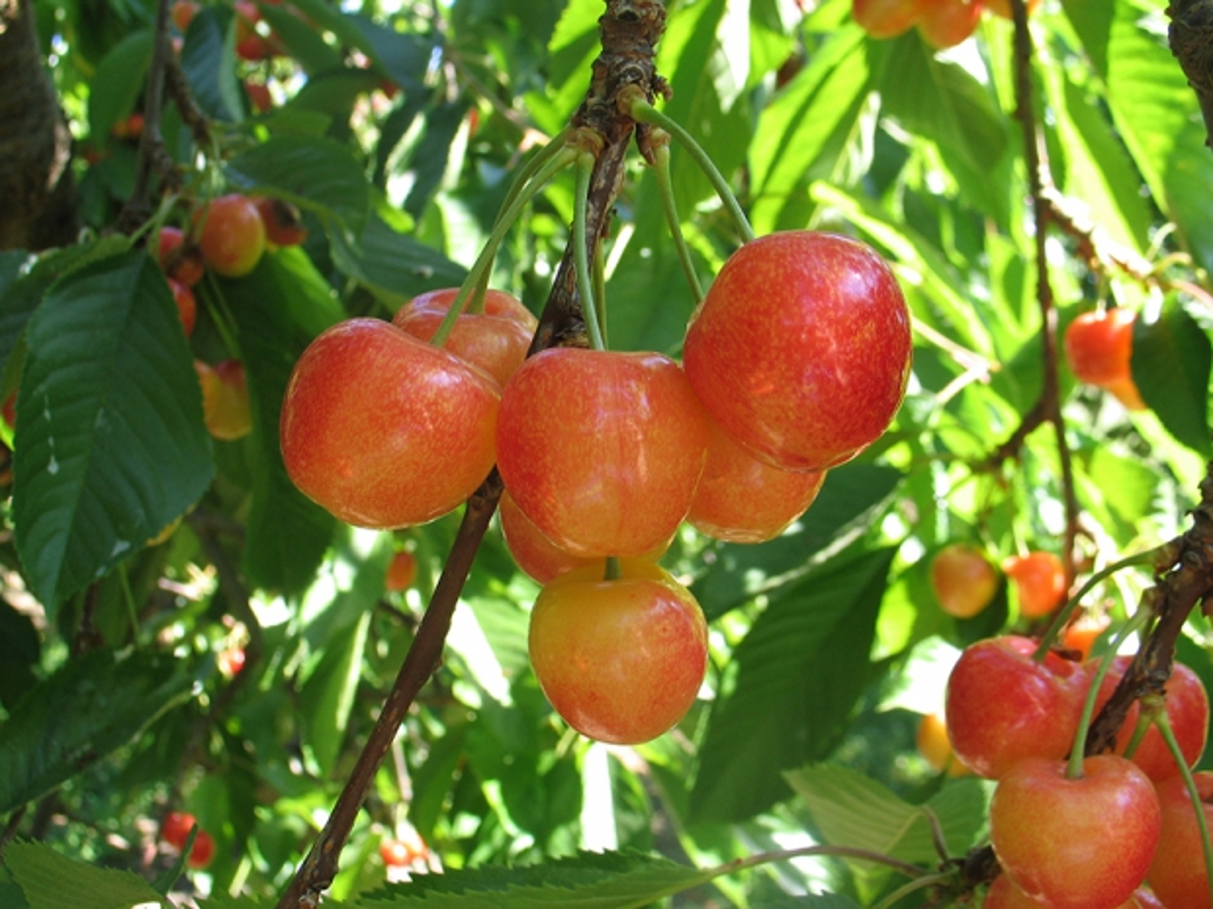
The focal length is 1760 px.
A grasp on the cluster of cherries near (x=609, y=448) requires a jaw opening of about 0.06 meters.
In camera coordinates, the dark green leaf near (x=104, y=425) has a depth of 0.27 meters.
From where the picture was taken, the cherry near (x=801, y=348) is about 0.18 meters away.
